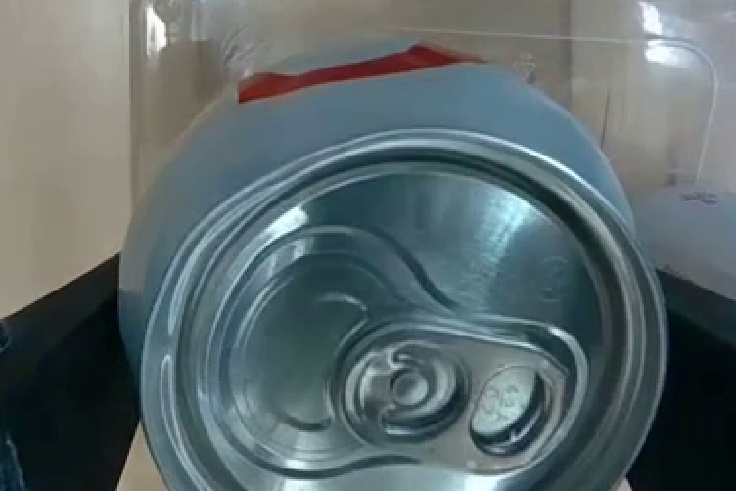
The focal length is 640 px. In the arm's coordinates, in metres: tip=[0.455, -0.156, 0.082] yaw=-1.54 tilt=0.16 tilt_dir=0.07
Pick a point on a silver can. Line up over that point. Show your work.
Silver can: at (390, 331)
Where the gripper would land: (374, 277)
Error right in the image ≈ -0.001 m
Error up in the image ≈ 0.005 m (measured parallel to the ground, though from here the point appears below the landing spot)
Image right, in the arm's axes = (cos(yaw), sin(yaw)) = (cos(-1.54), sin(-1.54)) = (0.031, -1.000)
Image up, in the arm's axes = (-sin(yaw), cos(yaw)) = (1.000, 0.031)
Move = error right × image right + error up × image up = -0.001 × (0.031, -1.000) + 0.005 × (1.000, 0.031) = (0.005, 0.001) m
Target = tip + move = (0.455, -0.156) + (0.005, 0.001) = (0.460, -0.155) m
Length of the move = √(0.005² + 0.001²) = 0.005 m
Already lined up (within 0.02 m)? 0.005 < 0.02, so yes
